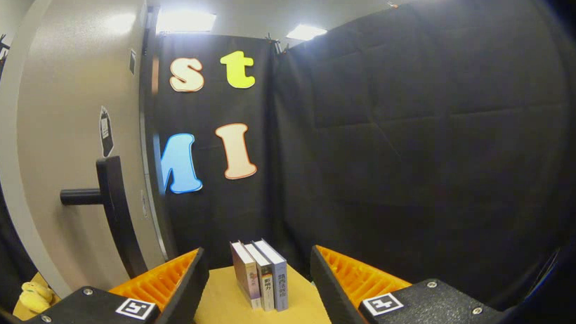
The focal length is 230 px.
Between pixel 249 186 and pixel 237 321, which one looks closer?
pixel 237 321

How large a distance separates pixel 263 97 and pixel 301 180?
1.987ft

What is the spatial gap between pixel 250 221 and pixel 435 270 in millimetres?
981

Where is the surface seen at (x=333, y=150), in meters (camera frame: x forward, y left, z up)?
(1.041, -0.209, 0.061)

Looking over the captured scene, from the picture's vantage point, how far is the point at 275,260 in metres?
0.55

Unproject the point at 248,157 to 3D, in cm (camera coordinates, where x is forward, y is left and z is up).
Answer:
(124.8, 21.6, 2.6)

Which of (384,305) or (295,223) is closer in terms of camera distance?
(384,305)

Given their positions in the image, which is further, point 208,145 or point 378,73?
point 208,145

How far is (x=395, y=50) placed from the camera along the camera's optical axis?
0.76 m

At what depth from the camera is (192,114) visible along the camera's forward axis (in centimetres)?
113.3

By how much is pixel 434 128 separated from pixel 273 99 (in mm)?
928

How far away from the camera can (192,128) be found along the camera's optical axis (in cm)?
112.9

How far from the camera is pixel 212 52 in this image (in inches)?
47.27

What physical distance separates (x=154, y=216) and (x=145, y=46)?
39.0 cm

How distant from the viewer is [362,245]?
922 millimetres

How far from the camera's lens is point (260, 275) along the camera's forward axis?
0.55 meters

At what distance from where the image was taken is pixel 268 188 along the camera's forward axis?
1.29 m
